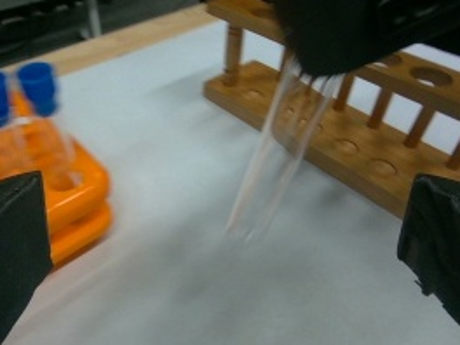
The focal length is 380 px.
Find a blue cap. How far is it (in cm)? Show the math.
Position in the image: (35, 74)
Endpoints: (33, 63), (42, 116)
Size in the image = √((42 − 33)² + (116 − 63)²) = 54 px
Real size ≈ 2.3 cm
Distance from the camera = focal length × real size ÷ size in the image = 380 × 2.3 ÷ 54 = 16.2 cm
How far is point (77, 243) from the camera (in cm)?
20.9
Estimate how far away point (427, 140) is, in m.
0.303
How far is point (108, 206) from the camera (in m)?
0.224
